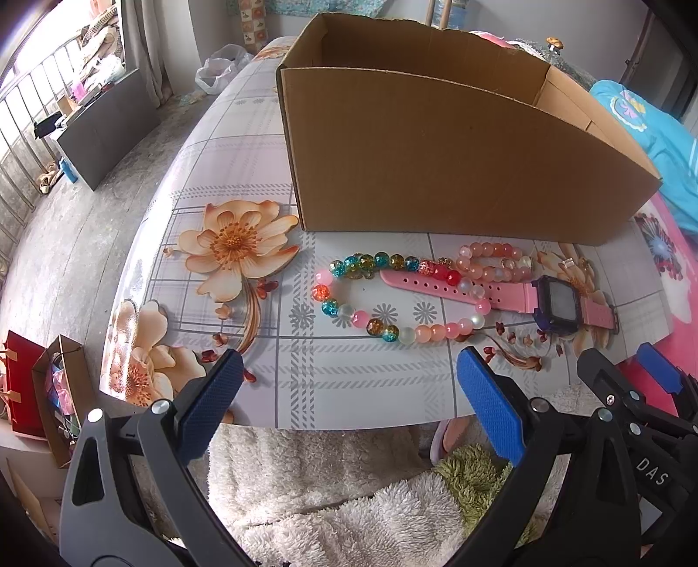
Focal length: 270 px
**How much distance separates the camera from the cardboard box at x=436, y=175?**
approximately 13.1 centimetres

**From the camera's point of view, is the table at x=349, y=393 or point x=499, y=403 farther away?**
the table at x=349, y=393

**In the actual world, the table at x=349, y=393 is how far from the cardboard box at x=436, y=175?**
approximately 12.7 centimetres

**what depth is point x=501, y=404 at**
approximately 6.8 centimetres

**I want to know how far point x=555, y=299 is from the camera.**
approximately 14.9 centimetres

**Does point x=452, y=386 fall at a range of less than 20 centimetres from the camera? Return a boolean.**
true

